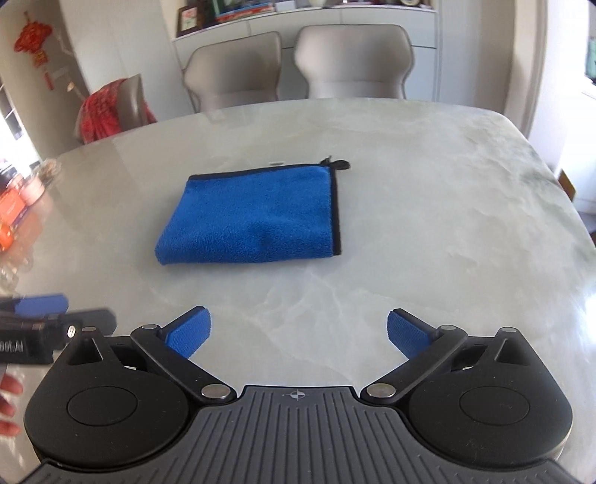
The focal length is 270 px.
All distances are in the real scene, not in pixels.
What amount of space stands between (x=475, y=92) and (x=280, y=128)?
1.110 meters

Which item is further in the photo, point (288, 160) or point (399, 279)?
point (288, 160)

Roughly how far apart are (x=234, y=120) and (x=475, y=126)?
0.488 metres

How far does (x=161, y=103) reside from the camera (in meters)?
1.289

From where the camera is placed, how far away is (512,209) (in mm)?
278

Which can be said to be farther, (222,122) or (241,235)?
(222,122)

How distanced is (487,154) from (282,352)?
41.9 centimetres

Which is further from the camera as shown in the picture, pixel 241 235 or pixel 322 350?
pixel 241 235

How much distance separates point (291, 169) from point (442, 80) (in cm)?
113.0

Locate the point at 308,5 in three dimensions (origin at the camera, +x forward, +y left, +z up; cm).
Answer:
(96.6, -6.1, 114.9)

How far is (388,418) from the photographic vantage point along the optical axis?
4.9 cm

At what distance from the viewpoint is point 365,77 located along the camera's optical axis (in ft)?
3.022

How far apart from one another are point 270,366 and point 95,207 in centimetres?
44.1

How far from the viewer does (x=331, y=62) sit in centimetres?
89.2

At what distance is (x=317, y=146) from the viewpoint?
416 millimetres

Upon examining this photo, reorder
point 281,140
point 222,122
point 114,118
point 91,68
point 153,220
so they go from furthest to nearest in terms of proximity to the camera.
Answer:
point 91,68
point 114,118
point 222,122
point 281,140
point 153,220

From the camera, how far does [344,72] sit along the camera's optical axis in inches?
36.09

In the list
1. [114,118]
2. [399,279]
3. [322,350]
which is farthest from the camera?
[114,118]

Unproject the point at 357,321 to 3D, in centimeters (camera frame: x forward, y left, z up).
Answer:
(22.6, -5.1, -6.3)

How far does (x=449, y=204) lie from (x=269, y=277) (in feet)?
0.739

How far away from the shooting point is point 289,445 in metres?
0.043

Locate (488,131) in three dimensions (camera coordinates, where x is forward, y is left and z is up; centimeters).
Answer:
(40.6, -36.5, 21.7)

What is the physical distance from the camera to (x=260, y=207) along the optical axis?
302mm
